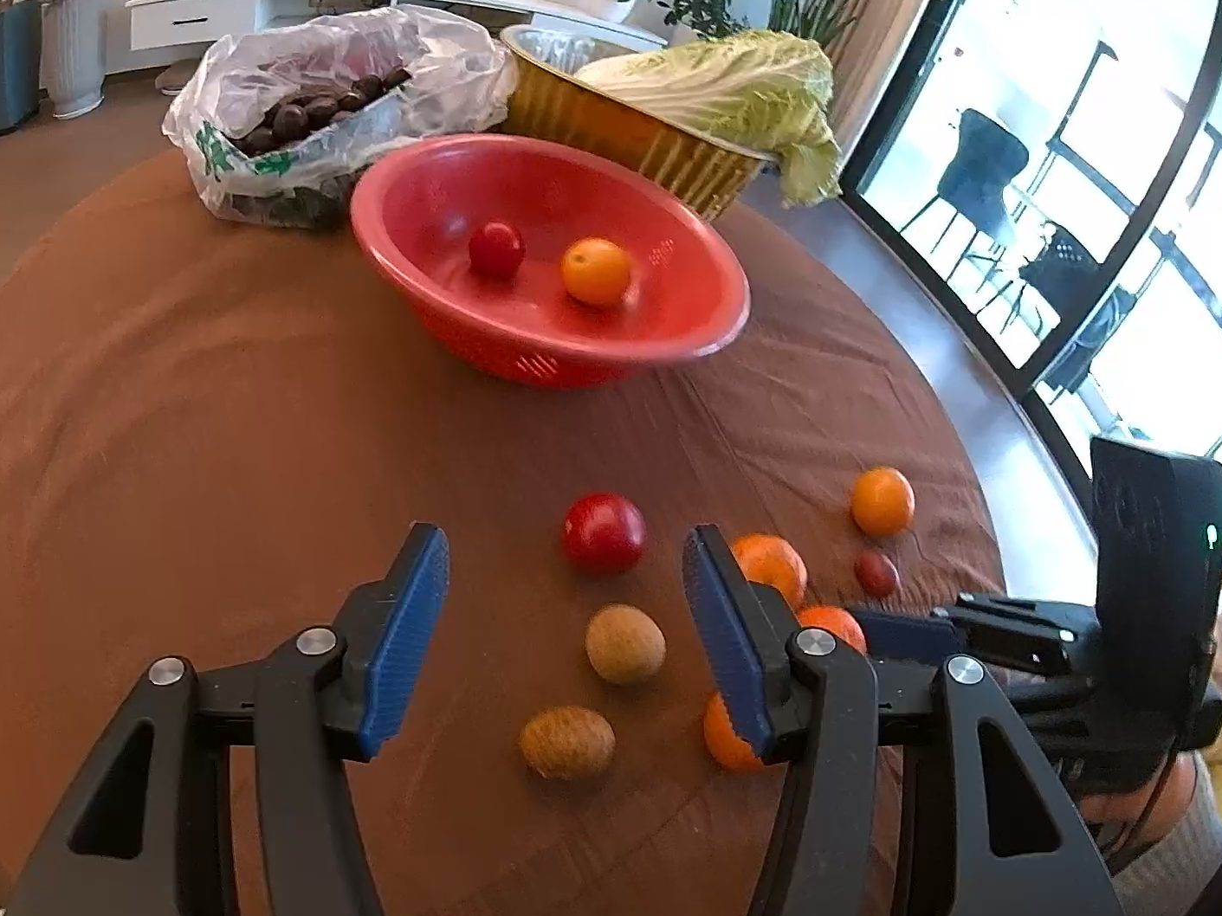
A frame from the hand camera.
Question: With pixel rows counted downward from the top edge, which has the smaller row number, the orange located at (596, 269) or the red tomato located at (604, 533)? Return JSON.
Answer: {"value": "the orange"}

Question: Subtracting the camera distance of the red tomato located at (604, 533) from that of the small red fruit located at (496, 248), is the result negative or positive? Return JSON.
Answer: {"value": "positive"}

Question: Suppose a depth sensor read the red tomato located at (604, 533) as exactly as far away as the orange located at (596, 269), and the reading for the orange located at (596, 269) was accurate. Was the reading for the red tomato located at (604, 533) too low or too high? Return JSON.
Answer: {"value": "too high"}

